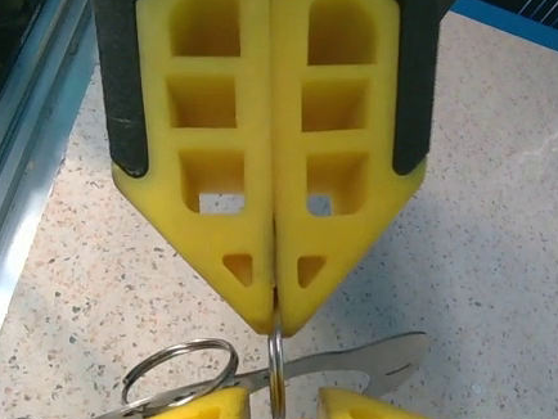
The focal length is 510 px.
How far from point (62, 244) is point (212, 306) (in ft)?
0.297

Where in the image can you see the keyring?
(275,368)

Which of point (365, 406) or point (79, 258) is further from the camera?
point (79, 258)

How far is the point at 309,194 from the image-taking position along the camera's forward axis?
0.091 meters

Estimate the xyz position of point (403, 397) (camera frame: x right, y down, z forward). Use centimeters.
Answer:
(7.4, 11.3, 29.7)

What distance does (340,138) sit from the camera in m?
0.081

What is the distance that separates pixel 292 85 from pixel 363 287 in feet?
0.887

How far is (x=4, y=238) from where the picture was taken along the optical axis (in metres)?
0.273

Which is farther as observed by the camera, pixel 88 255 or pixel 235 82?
pixel 88 255

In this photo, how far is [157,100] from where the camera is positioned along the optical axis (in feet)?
0.255

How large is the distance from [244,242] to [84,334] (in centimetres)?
20.5

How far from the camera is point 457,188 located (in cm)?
42.4

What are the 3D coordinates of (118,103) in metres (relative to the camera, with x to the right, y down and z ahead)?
(-0.025, -0.016, 0.078)

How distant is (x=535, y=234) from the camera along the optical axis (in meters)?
0.426

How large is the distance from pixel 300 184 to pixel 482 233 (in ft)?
1.185

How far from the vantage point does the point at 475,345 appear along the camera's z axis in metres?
0.338

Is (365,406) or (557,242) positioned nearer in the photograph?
(365,406)

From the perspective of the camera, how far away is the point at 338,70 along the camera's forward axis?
79 mm
